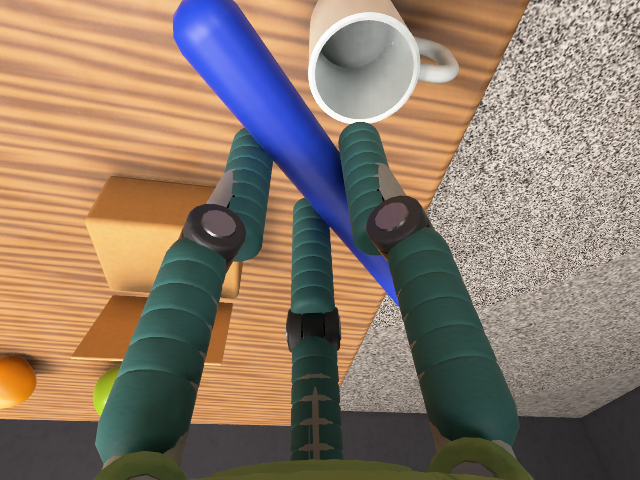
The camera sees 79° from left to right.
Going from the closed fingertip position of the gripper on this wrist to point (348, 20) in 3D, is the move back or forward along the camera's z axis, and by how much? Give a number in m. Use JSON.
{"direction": "forward", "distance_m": 0.090}

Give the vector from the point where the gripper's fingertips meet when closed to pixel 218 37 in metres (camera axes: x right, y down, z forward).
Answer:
(-0.020, -0.029, -0.039)

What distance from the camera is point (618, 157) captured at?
1425mm

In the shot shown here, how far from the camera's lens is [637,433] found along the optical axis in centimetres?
299.6

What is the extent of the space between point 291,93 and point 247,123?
0.015 m

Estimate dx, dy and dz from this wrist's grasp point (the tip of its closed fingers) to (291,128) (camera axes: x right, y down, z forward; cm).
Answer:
(-0.4, -1.3, -2.1)

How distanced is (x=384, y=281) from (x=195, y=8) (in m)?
0.115

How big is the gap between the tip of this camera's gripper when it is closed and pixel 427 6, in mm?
243

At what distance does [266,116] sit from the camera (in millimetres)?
104

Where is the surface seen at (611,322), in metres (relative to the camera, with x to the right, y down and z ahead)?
(1.732, 0.490, 2.294)

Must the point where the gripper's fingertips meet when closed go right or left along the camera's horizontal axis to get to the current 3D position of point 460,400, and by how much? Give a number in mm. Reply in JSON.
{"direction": "right", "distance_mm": 25}

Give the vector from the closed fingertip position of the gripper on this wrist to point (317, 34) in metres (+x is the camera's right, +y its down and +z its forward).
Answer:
(0.002, -0.109, 0.108)

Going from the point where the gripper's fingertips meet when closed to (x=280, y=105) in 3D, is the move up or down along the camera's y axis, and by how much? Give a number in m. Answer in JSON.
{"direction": "up", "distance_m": 0.018}

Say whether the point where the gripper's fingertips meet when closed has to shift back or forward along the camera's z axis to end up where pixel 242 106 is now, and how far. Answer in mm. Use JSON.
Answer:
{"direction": "back", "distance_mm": 27}

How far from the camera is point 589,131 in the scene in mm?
1341

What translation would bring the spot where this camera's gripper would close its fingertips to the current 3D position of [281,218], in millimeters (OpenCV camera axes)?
(-41, -7, 318)

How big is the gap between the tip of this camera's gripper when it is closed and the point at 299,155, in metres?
0.017

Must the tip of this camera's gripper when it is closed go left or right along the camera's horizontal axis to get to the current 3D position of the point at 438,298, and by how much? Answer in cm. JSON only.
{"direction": "right", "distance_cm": 2.6}

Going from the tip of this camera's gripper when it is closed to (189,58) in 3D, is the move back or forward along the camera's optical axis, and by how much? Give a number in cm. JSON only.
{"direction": "back", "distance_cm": 3.4}
